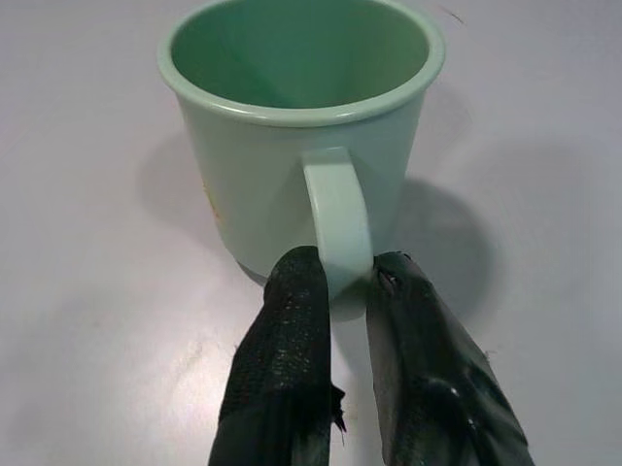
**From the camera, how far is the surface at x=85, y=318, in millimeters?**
163 millimeters

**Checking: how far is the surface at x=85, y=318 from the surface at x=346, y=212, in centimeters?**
13.3 centimeters

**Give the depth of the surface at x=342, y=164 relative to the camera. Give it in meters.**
0.096 meters

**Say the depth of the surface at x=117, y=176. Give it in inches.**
8.1 inches

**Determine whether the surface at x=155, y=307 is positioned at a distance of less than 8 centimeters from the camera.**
no

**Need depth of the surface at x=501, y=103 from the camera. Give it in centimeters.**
23.9 centimeters

